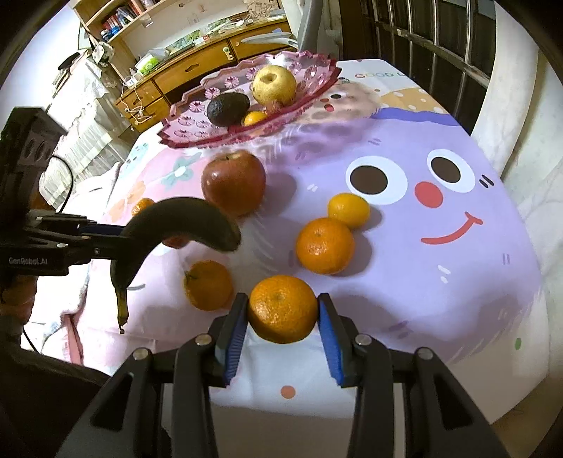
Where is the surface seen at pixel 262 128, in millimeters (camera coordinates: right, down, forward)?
(-20, -115, 196)

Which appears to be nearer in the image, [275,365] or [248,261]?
[275,365]

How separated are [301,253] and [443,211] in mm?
148

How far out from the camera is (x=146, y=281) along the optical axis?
0.23 metres

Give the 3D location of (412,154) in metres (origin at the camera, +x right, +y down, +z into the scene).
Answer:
(0.149, -0.100, 0.199)

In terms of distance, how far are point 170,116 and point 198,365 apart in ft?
1.16

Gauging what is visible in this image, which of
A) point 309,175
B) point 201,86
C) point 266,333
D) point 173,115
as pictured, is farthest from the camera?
point 201,86

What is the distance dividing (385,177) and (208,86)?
0.34m

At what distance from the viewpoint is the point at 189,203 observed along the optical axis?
13.9 centimetres

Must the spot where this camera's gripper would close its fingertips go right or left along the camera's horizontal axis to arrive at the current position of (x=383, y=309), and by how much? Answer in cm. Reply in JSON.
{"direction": "right", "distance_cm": 7.8}

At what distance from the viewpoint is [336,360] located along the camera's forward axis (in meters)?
0.07

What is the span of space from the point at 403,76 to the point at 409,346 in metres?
0.45

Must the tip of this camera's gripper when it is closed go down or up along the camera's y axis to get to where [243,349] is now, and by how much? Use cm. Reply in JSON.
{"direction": "down", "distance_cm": 5.5}

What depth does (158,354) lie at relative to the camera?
71 millimetres

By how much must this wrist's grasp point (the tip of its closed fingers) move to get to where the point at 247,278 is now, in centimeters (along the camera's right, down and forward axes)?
(-3.3, -0.4, 6.3)

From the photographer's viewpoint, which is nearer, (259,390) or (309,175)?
(259,390)

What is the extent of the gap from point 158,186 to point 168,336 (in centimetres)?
23.2

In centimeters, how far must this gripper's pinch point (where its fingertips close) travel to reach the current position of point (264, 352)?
6.5

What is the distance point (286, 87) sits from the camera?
248 millimetres

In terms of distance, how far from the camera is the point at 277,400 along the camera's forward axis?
141mm

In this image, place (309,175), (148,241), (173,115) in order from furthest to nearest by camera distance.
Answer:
1. (173,115)
2. (309,175)
3. (148,241)

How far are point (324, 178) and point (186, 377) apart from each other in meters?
0.21

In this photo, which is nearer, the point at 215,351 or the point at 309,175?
the point at 215,351

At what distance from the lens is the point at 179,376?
5.7cm

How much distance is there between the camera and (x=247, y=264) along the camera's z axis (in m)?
0.20

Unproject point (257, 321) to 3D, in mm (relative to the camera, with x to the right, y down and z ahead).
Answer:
(-13, 41, 106)

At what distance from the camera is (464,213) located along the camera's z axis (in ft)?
0.52
